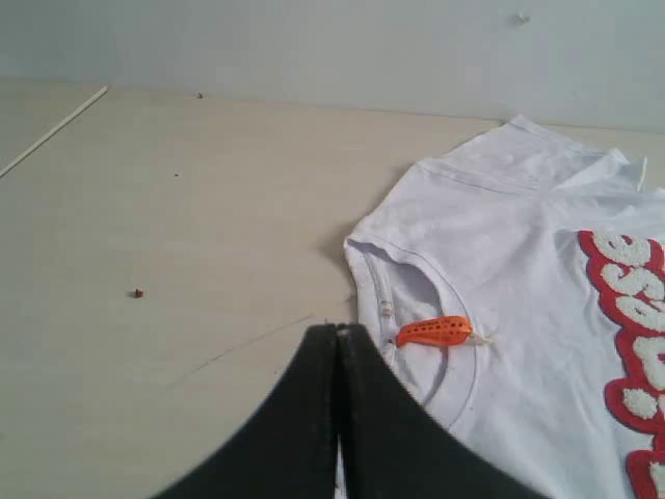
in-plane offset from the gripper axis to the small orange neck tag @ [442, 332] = 0.071 metres to the right / 0.111 metres down
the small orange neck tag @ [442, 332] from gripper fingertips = 0.231 metres
